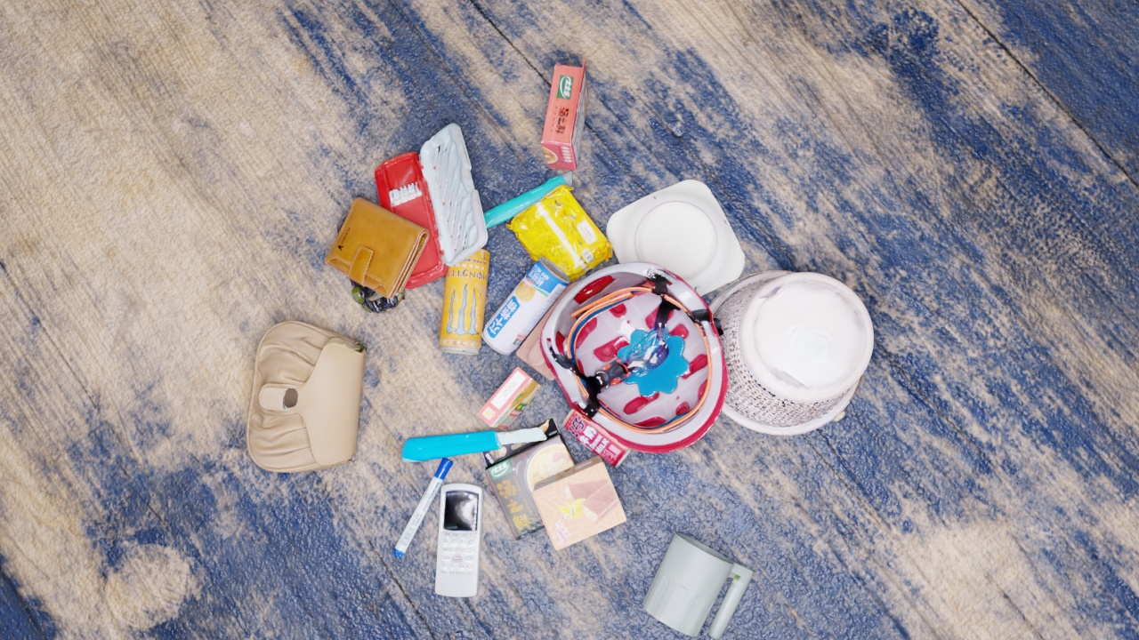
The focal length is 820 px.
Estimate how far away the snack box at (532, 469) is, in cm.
109.5
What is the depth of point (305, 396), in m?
1.05
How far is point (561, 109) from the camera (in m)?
1.10
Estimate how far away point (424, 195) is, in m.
1.10
